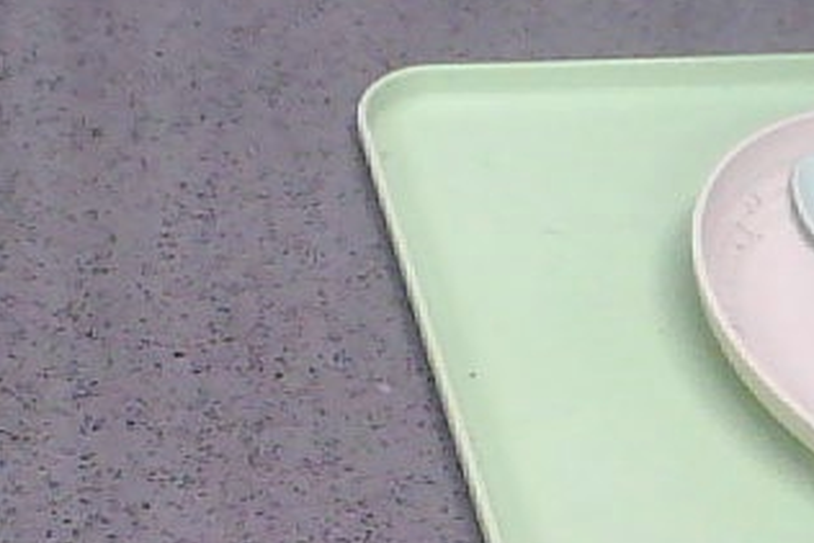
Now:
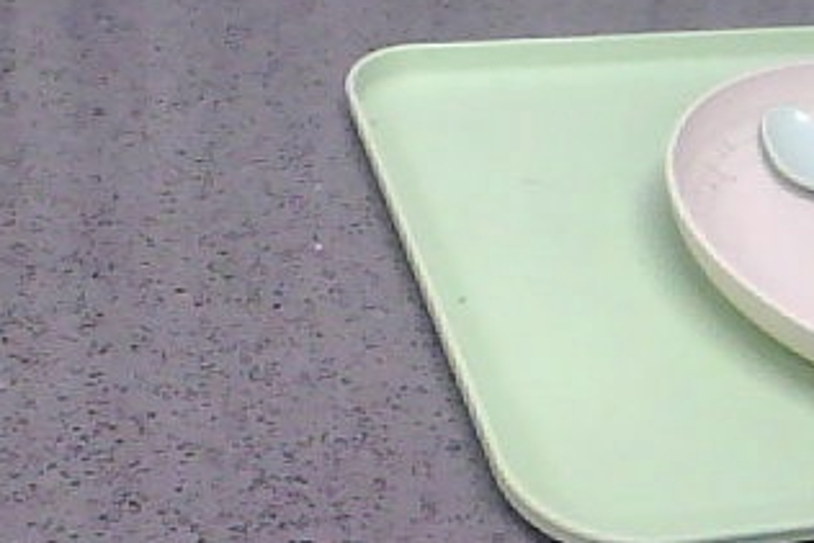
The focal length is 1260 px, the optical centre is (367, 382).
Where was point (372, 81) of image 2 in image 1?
[386, 106]
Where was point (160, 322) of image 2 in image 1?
[157, 394]
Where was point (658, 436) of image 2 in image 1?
out of view
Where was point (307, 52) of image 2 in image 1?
[317, 63]
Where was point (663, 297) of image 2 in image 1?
[682, 374]
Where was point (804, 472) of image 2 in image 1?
out of view
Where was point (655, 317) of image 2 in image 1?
[673, 399]
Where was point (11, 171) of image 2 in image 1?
[2, 203]
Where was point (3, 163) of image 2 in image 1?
out of view
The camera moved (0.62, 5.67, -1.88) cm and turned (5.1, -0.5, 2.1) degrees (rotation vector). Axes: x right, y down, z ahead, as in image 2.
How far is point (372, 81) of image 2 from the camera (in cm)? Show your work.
In image 1: (386, 106)
Lens distortion: small
With the camera's turn undone = (386, 106) rotated by (-5.1, 0.5, -2.1) degrees = (389, 221)
Disparity in y = 221 - 81 = 140 px
Pixels from centre = 221 - 382 = -161 px
Depth = (focal length * move down - pixels from centre * move ahead) / disparity = (1260 * 5.67 - (-161) * (-1.88)) / 140 = (7144.2 - 302.68) / 140 = 6841.52 / 140 = 48.9 cm
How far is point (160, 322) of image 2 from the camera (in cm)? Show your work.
In image 1: (157, 394)
Lens distortion: small
With the camera's turn undone = (157, 394) rotated by (-5.1, 0.5, -2.1) degrees = (170, 514)
Disparity in y = 514 - 322 = 192 px
Pixels from centre = 514 - 382 = 132 px
Depth = (focal length * move down - pixels from centre * move ahead) / disparity = (1260 * 5.67 - 132 * (-1.88)) / 192 = (7144.2 - (-248.16)) / 192 = 7392.36 / 192 = 38.5 cm
